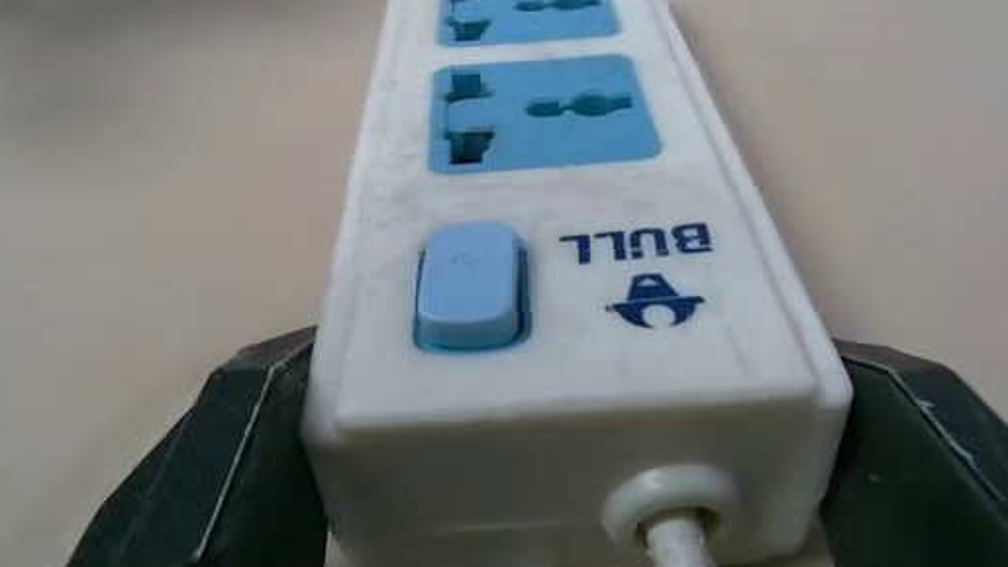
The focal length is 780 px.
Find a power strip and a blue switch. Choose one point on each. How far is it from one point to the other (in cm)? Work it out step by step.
Power strip: at (575, 348), depth ~ 8.1 cm
Blue switch: at (469, 265), depth ~ 8.6 cm
Gap in the image plane ~ 1.4 cm
Depth gap = 8.6 - 8.1 = 0.5 cm
Distance = sqrt(gap in the image plane**2 + depth gap**2) = sqrt(1.4**2 + 0.5**2) = 1.5 cm
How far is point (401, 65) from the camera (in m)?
0.132
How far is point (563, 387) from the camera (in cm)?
7.7
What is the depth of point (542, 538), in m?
0.088
